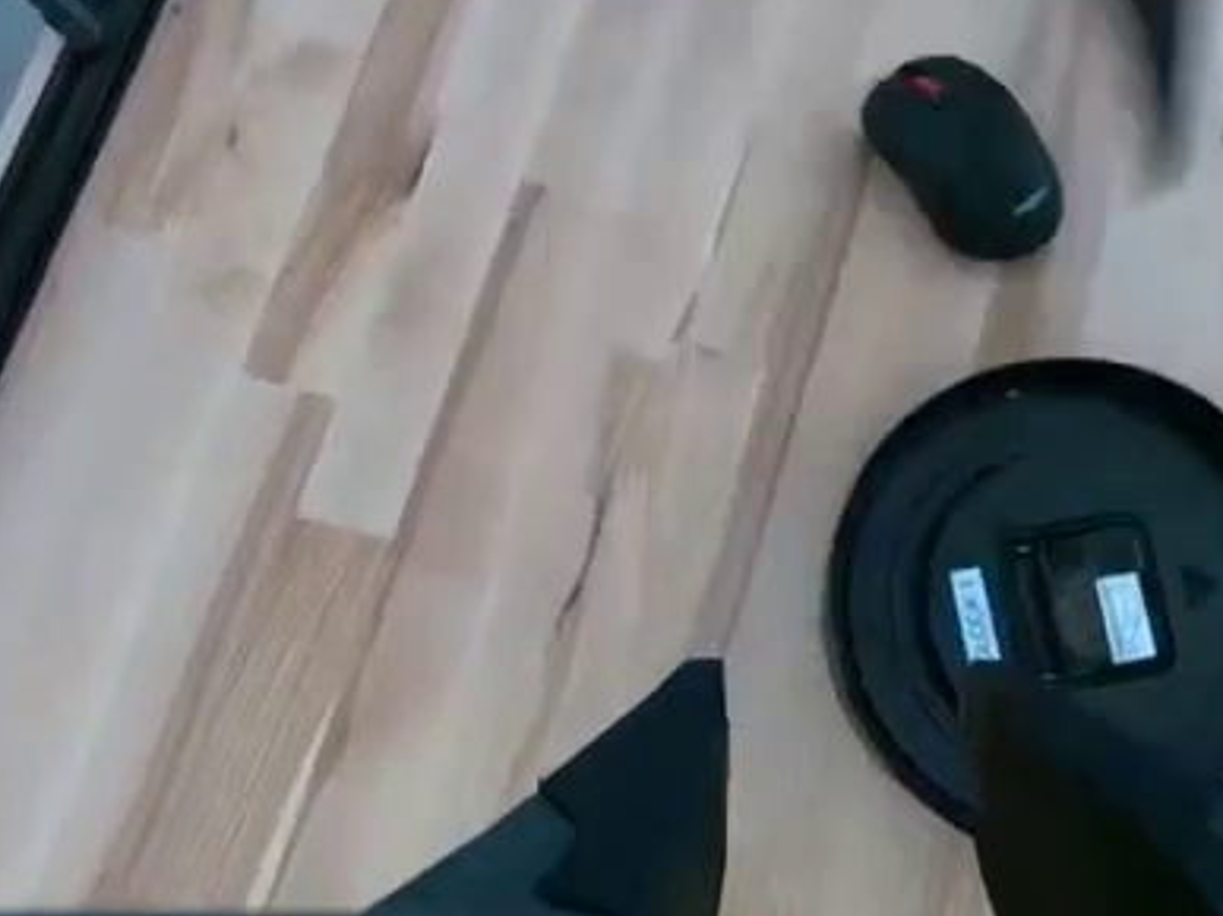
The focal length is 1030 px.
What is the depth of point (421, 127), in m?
0.469
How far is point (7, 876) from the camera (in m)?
0.394
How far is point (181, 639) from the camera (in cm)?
41.7
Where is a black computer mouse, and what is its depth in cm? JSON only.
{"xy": [965, 153], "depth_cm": 45.0}
